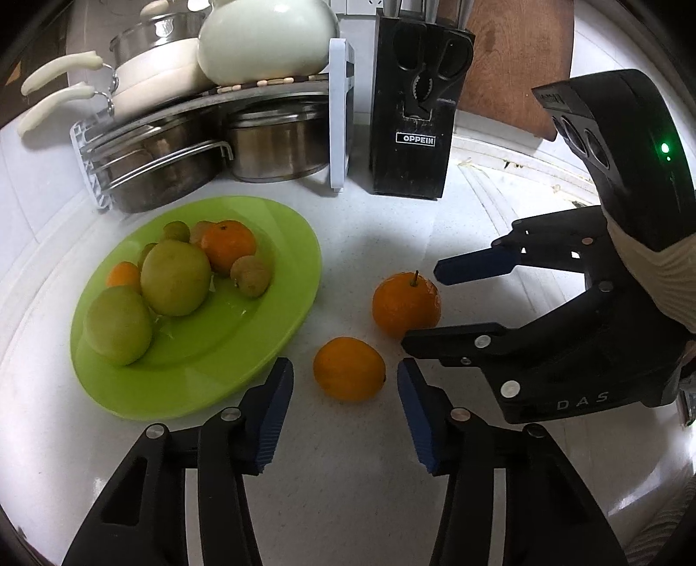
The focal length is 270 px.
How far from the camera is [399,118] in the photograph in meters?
0.226

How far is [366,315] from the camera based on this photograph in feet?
0.574

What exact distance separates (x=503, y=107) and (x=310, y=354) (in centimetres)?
45.7

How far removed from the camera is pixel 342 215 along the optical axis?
0.840ft

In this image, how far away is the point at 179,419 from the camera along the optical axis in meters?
0.120

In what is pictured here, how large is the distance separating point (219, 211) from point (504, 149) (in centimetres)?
47.1

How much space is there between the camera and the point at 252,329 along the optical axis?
14.9 centimetres

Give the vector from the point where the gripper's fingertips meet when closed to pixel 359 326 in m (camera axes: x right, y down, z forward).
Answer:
(0.009, -0.015, 0.039)

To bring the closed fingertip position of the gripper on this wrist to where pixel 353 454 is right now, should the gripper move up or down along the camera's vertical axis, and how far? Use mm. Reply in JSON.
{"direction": "down", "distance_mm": 44}

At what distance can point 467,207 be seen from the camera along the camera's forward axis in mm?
283

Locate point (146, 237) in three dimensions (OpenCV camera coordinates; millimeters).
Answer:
(-200, -59, 212)

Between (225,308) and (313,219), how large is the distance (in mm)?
127

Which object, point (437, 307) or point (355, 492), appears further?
point (437, 307)

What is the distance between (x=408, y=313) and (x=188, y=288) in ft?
0.428

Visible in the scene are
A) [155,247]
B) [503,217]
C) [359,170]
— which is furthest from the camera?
[359,170]

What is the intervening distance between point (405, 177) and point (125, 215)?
15.18 inches

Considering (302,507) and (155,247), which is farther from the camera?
(155,247)

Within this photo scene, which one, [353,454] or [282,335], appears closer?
[353,454]

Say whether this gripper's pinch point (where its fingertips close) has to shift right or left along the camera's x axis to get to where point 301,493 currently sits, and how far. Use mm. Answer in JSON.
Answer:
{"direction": "left", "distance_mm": 21}

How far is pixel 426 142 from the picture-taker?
0.238m

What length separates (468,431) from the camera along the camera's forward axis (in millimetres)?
65

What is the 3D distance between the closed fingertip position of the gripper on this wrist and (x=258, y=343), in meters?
0.049

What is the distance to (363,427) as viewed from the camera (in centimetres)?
12.7

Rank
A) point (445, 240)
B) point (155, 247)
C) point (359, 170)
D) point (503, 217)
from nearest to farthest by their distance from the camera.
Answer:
point (155, 247) → point (445, 240) → point (503, 217) → point (359, 170)

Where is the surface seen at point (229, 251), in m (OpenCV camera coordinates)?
(-0.079, -0.030, 0.171)

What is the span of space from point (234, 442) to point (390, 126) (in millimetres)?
284

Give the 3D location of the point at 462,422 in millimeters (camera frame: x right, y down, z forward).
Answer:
(36, 39, 69)
